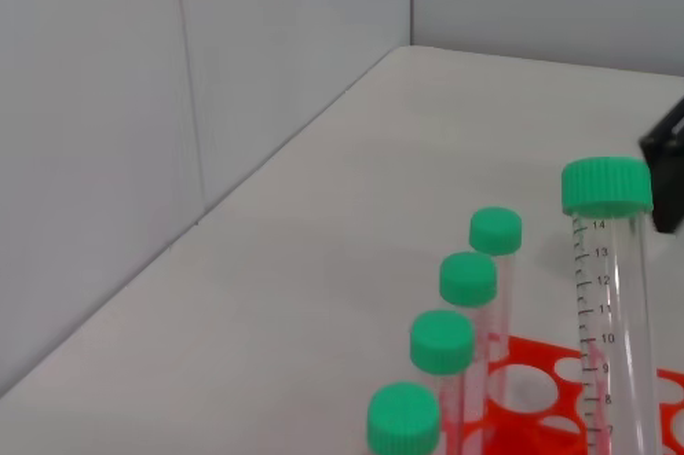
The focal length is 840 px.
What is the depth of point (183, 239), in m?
0.517
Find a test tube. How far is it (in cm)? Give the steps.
Pixel: (403, 408)
Edges: (368, 423), (439, 423)
Apparent size = 439 - 368 = 71 px
True size ≈ 2.0 cm
Depth = focal length * true size / apparent size = 840 * 2.0 / 71 = 23.7 cm
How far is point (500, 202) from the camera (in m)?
0.571
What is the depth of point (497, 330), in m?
0.341
